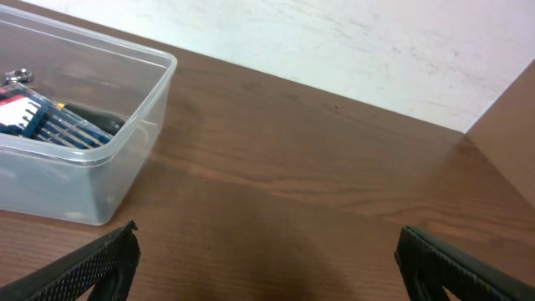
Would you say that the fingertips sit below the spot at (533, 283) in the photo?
no
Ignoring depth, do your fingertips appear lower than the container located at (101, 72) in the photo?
yes
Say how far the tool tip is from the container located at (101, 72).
321 millimeters
